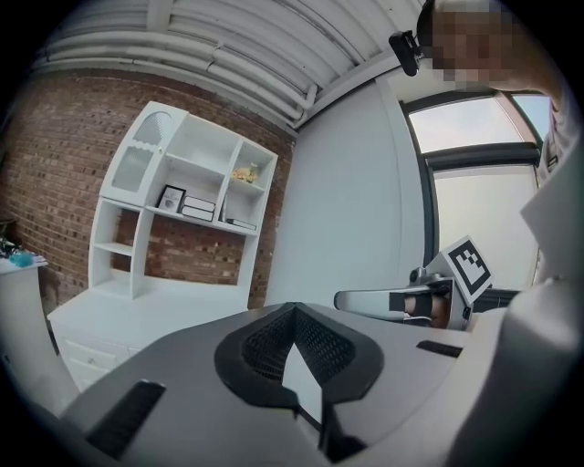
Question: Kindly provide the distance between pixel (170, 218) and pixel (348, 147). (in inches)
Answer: approx. 54.6 in

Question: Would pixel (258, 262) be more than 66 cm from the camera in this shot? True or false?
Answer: true

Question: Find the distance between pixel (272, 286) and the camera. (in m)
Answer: approx. 1.209 m

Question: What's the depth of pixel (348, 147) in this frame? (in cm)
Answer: approx. 87.5 cm

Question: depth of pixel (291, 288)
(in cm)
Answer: approx. 101.5 cm

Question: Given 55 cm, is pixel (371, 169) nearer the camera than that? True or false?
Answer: false

